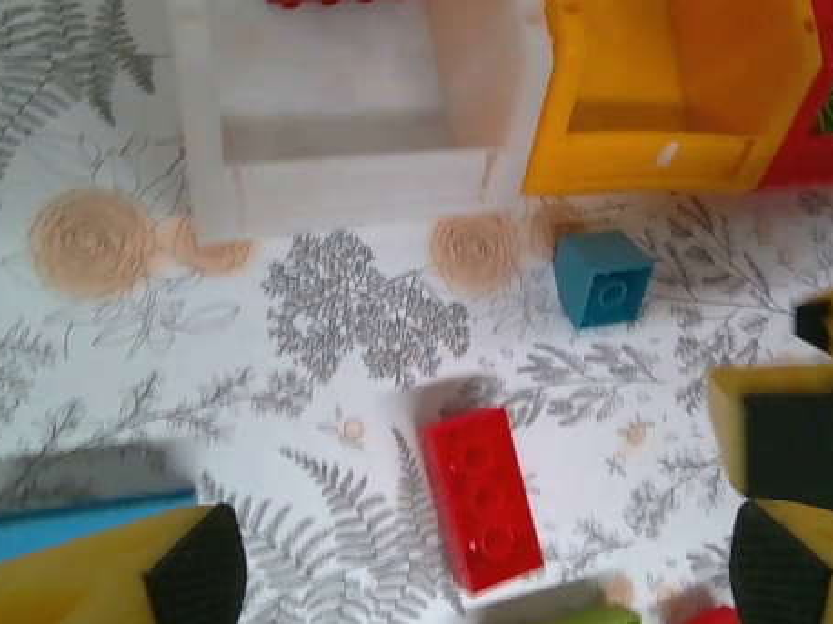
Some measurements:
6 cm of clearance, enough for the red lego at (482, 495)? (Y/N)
Y
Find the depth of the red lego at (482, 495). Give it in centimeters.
26.8 cm
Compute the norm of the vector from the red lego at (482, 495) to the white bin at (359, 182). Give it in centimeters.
12.5 cm
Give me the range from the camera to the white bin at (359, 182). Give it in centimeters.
24.9 cm
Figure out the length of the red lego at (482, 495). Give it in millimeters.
66 mm
